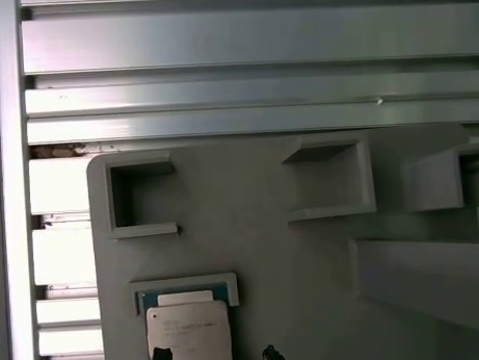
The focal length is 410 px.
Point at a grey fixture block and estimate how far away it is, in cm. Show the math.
Pixel: (468, 175)
Edge pixels: (455, 147), (461, 206)
Size in the image = √((461 - 455)² + (206 - 147)²) = 59 px
True size ≈ 2.8 cm
Depth = focal length × true size / size in the image = 410 × 2.8 / 59 = 19.5 cm
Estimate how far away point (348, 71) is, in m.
0.240
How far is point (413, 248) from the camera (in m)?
0.172
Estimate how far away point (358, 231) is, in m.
0.231
